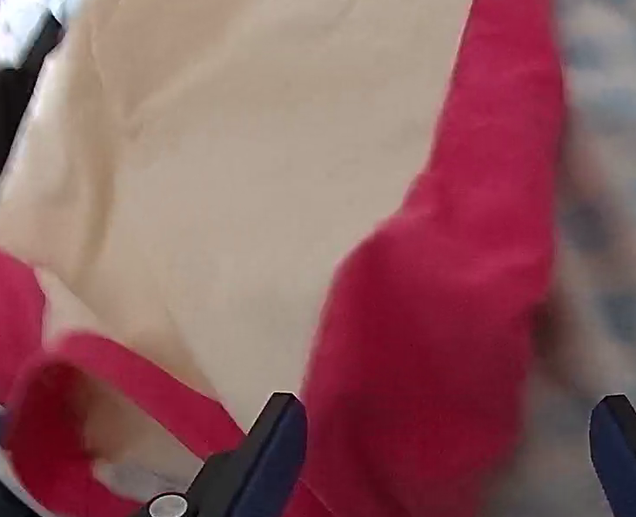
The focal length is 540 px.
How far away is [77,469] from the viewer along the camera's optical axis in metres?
0.251

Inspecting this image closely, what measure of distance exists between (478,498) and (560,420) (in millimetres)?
35

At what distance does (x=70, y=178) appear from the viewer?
382 mm

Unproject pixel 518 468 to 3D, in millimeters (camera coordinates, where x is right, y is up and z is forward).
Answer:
(58, -64, 145)

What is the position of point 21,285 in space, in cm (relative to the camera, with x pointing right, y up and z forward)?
(-19.7, -1.6, 31.4)

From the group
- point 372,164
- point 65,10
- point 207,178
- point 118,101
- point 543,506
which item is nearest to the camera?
point 543,506

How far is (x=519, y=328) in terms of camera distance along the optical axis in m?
0.133

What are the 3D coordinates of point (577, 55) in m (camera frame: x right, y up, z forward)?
(0.084, 0.070, 0.157)

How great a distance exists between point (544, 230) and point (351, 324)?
5.9 centimetres

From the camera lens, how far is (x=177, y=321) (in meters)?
0.254

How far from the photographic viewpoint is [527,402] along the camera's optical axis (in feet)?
0.485

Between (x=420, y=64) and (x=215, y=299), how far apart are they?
0.437ft

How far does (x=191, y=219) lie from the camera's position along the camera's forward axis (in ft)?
0.877

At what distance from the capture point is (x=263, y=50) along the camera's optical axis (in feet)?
0.924

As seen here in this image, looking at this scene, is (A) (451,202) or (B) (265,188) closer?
(A) (451,202)

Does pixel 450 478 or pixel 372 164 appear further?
pixel 372 164

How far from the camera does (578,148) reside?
15.1 centimetres

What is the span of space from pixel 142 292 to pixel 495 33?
21.3 cm

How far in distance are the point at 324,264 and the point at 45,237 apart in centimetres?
28.5

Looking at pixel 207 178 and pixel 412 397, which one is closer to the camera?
pixel 412 397

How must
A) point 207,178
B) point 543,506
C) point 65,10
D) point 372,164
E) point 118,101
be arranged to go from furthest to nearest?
point 65,10 → point 118,101 → point 207,178 → point 372,164 → point 543,506

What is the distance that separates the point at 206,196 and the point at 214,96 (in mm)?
70

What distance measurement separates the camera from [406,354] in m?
0.142
